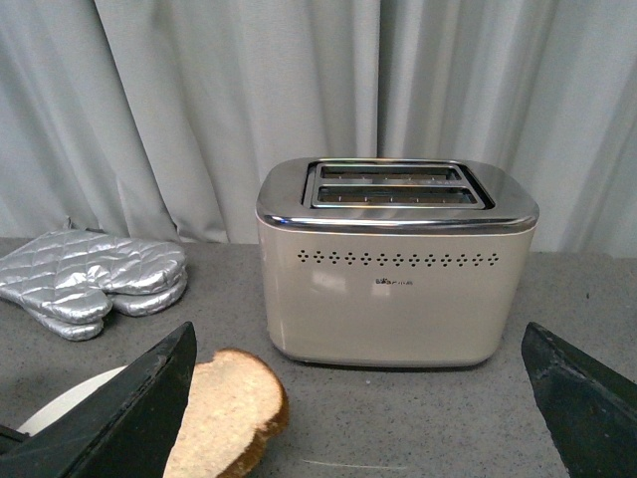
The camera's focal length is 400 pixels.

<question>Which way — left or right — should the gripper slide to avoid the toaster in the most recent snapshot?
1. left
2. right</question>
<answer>1. left</answer>
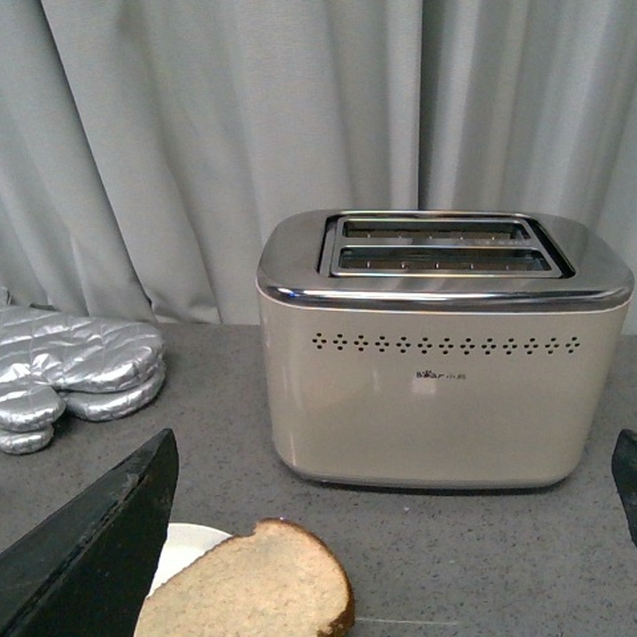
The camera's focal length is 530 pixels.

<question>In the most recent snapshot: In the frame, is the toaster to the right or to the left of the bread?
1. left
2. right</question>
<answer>2. right</answer>
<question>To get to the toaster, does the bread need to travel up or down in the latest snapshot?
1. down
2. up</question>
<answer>2. up</answer>
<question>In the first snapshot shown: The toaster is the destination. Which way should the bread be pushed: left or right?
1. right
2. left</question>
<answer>1. right</answer>
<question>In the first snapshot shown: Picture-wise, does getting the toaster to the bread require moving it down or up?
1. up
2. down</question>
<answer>2. down</answer>
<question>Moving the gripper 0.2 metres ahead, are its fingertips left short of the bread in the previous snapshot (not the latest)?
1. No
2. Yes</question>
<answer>1. No</answer>
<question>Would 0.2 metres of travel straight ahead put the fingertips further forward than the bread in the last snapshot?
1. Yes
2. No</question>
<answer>1. Yes</answer>
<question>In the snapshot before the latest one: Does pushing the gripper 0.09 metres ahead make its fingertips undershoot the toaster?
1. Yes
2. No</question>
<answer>1. Yes</answer>
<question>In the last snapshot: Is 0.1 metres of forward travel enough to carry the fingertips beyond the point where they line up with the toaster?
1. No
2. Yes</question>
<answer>1. No</answer>
